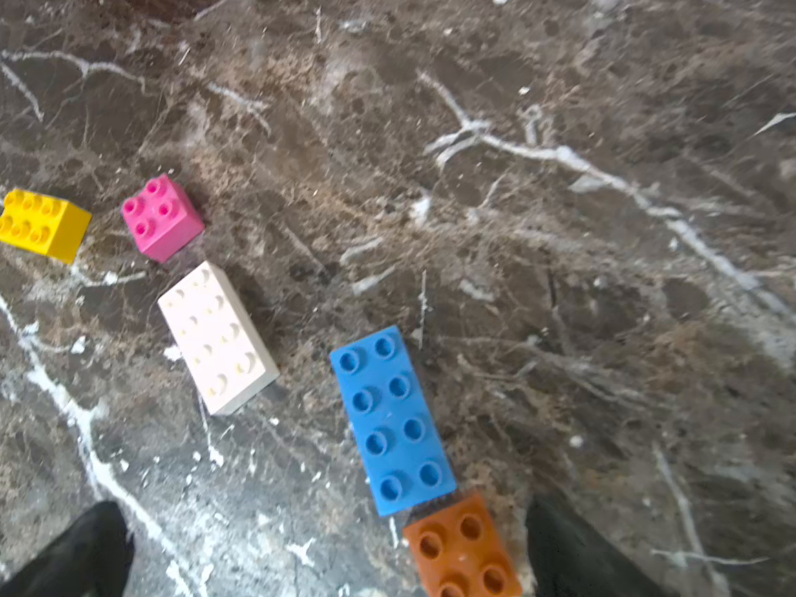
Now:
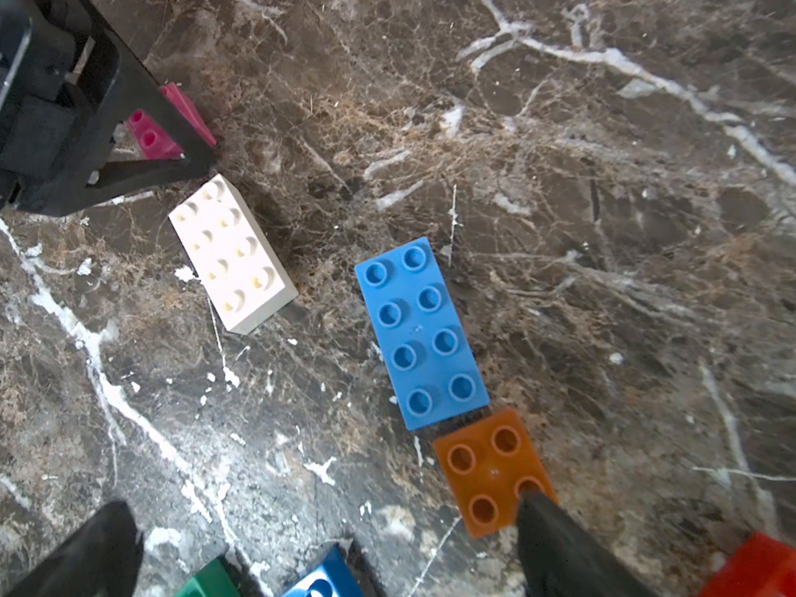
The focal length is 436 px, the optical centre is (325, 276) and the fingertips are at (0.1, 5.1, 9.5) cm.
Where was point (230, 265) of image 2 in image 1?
[214, 350]
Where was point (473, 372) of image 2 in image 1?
[439, 459]
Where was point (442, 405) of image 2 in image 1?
[411, 492]
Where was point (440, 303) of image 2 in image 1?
[408, 391]
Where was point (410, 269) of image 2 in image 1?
[381, 358]
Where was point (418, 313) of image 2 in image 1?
[389, 400]
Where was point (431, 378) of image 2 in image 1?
[401, 465]
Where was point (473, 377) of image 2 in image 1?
[440, 464]
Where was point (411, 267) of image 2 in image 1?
[381, 355]
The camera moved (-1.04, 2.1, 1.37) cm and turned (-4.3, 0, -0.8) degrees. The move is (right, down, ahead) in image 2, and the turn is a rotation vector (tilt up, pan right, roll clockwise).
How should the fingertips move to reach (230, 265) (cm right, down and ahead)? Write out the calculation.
In image 1: (214, 350)
Lens distortion: small, but non-square pixels can throw off triangulation
Estimated depth ≈ 19.5 cm
Right of the camera = (x - centre x) * depth / focal length = (230 - 325) * 19.5 / 436 = -4.2 cm
Down from the camera = (y - centre y) * depth / focal length = (265 - 276) * 19.5 / 436 = -0.5 cm
From the fingertips = (right, down, depth) - fingertips = (-4.2, -0.5, 19.5) - (0.1, 5.1, 9.5) = (-4.3, -5.6, 10.0) cm
Between the fingers? no
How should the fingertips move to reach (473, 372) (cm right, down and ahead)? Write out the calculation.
In image 1: (439, 459)
Lens distortion: small, but non-square pixels can throw off triangulation
Estimated depth ≈ 15.9 cm
Right of the camera ≈ 5.4 cm
Down from the camera ≈ 3.3 cm
From the fingertips = (right, down, depth) - fingertips = (5.4, 3.3, 15.9) - (0.1, 5.1, 9.5) = (5.3, -1.8, 6.4) cm
Between the fingers? no
